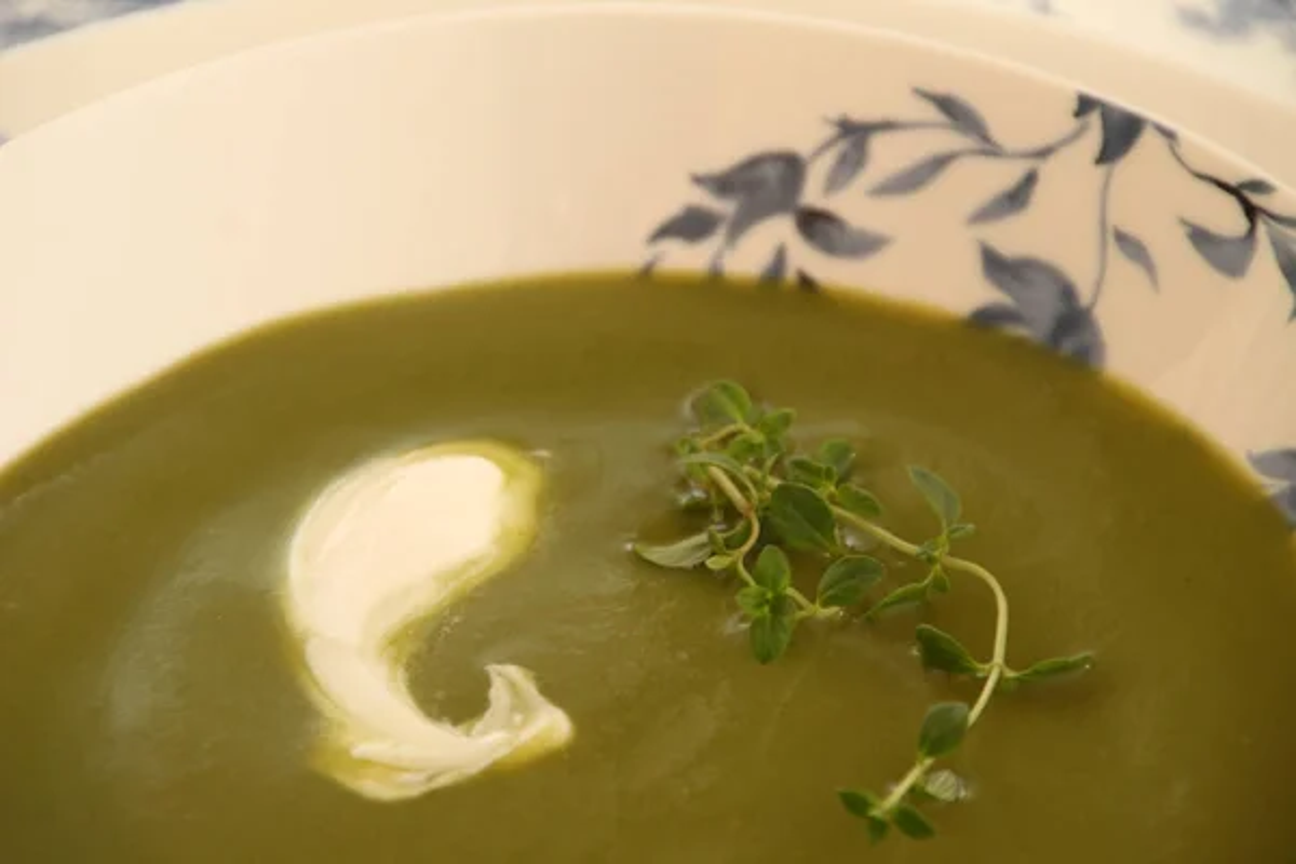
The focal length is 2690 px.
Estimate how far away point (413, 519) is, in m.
0.27
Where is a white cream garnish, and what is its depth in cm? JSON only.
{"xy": [398, 586], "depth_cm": 26.5}
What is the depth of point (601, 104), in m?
0.30
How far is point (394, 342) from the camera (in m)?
0.29
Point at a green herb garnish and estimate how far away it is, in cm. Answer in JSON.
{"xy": [828, 536], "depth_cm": 26.1}
